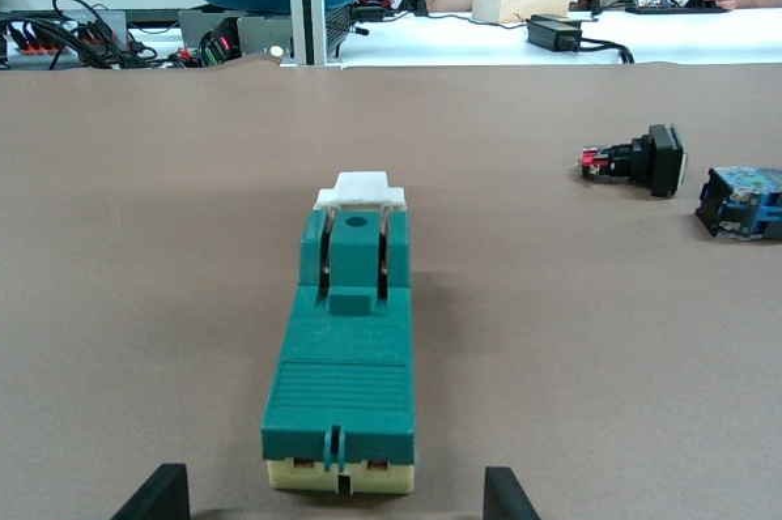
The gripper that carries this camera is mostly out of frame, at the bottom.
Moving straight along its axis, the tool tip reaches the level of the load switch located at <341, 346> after 0.5 cm.
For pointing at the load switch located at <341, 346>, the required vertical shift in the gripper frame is up.
